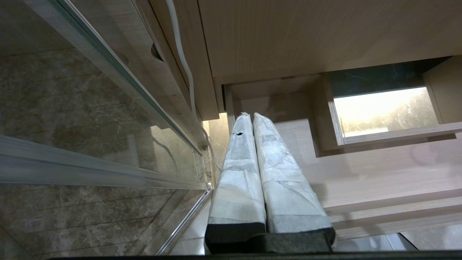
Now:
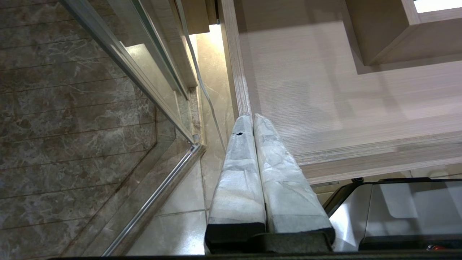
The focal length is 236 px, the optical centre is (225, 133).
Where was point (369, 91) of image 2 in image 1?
[324, 169]
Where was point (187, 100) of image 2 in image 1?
[201, 155]
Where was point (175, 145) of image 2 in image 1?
[193, 190]
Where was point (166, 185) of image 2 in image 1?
[187, 219]
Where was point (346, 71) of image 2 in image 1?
[311, 155]
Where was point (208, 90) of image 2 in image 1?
[216, 144]
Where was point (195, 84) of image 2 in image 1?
[207, 143]
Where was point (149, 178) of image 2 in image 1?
[175, 214]
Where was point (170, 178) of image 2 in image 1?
[190, 214]
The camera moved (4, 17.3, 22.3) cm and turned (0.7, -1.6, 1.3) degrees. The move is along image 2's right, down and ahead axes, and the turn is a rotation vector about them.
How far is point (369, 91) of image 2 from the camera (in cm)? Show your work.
Same point in image 1: (324, 169)
Lens distortion: small
Without the rotation = (324, 169) rotated by (-0.7, 1.6, -1.3) degrees = (333, 170)
Disparity in y = 170 − 91 = 79 px
Pixels from centre = 170 − 133 = 37 px
Depth = (focal length × move down − pixels from centre × move ahead) ÷ disparity = (236 × 17.3 − 37 × 22.3) ÷ 79 = (4082.8 − 825.1) ÷ 79 = 3257.7 ÷ 79 = 41.2 cm
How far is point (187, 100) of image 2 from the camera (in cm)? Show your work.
Same point in image 1: (201, 155)
Lens distortion: small
Without the rotation = (201, 155) rotated by (-0.7, 1.6, -1.3) degrees = (208, 158)
Disparity in y = 158 − 100 = 58 px
Pixels from centre = 158 − 133 = 25 px
Depth = (focal length × move down − pixels from centre × move ahead) ÷ disparity = (236 × 17.3 − 25 × 22.3) ÷ 58 = (4082.8 − 557.5) ÷ 58 = 3525.3 ÷ 58 = 60.8 cm
